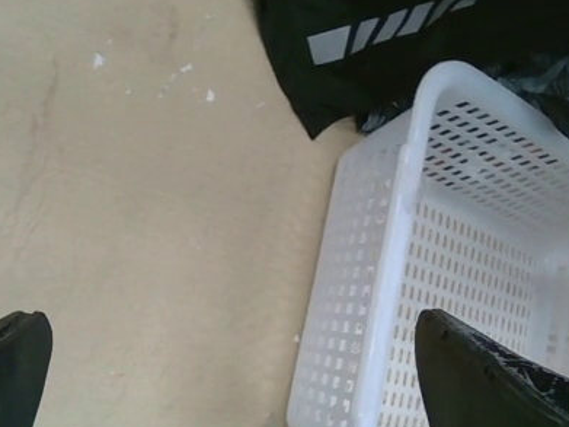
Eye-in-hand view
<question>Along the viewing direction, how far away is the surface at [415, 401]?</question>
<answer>roughly 47.3 centimeters</answer>
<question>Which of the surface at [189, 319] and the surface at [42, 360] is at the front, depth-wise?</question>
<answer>the surface at [42, 360]</answer>
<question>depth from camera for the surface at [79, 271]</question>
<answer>roughly 32.1 centimeters</answer>
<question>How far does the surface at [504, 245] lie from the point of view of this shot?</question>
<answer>roughly 55.6 centimeters</answer>
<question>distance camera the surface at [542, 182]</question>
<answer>roughly 47.8 centimeters</answer>
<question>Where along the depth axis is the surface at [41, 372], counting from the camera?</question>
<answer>roughly 14.1 centimeters</answer>
